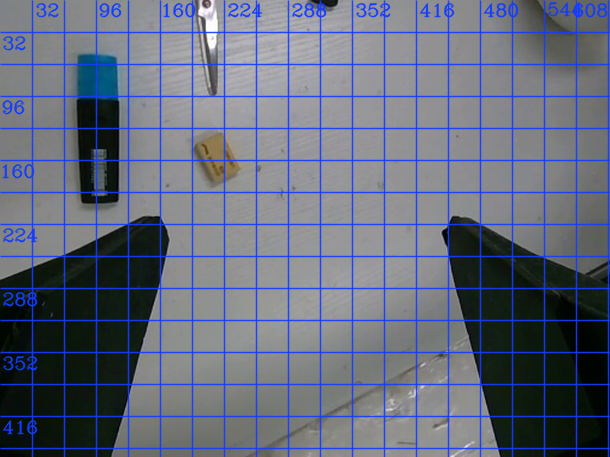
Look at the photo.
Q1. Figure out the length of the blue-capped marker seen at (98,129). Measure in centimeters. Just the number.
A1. 10.4

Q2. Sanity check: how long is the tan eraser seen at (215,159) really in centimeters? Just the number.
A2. 3.6

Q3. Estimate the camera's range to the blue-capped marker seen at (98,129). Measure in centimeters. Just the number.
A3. 32.4

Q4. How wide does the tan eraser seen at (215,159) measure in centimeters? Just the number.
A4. 2.4

